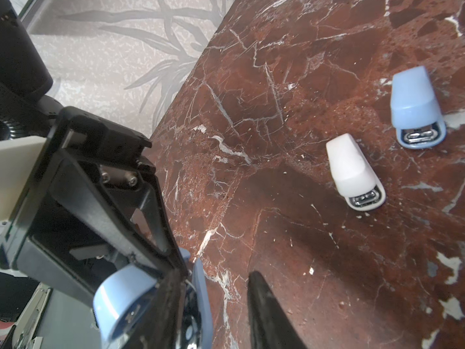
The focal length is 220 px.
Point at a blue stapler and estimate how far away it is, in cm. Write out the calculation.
Position in the image: (418, 124)
Edge pixels: (401, 72), (426, 147)
Size in the image = √((426 − 401)² + (147 − 72)²) = 79 px
True size ≈ 5.9 cm
Depth = focal length × true size ÷ size in the image = 220 × 5.9 ÷ 79 = 16.4 cm
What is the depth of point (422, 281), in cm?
14.4
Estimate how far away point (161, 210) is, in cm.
14.1
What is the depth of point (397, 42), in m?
0.226
